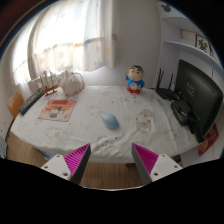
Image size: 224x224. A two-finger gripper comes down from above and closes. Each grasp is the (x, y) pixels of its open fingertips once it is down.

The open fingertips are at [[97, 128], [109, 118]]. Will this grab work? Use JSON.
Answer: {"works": false, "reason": "finger_hits_object"}

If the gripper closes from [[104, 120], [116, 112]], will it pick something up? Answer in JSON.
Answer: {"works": false, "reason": "finger_hits_object"}

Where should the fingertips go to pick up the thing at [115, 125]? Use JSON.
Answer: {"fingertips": [[101, 121], [118, 120]]}

